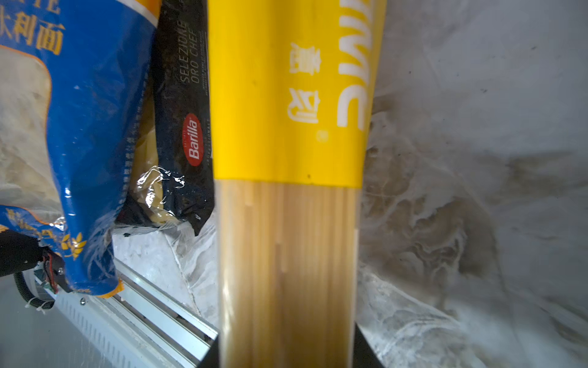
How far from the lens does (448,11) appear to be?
4.95 inches

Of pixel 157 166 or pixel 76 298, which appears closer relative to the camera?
pixel 157 166

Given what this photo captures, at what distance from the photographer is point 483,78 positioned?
12.0cm

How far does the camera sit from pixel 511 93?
0.12 meters

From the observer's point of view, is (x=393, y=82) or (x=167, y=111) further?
(x=167, y=111)

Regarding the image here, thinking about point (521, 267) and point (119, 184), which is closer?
point (521, 267)

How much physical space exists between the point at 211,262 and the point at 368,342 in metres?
0.17

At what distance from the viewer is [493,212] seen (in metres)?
0.12

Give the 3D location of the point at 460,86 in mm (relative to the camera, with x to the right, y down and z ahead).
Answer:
(103, -54, 124)

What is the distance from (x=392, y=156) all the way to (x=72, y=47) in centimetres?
19.9

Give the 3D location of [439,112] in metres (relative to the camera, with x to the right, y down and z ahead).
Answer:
(0.093, -0.041, 0.128)

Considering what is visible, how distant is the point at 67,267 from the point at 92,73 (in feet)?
0.43

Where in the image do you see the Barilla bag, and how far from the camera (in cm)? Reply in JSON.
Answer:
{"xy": [187, 134], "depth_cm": 17.1}

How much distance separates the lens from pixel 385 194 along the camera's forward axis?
141 millimetres

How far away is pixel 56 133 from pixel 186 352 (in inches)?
8.70

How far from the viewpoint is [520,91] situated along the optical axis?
4.48 inches

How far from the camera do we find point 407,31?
13.4 cm

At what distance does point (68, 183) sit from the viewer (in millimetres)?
134
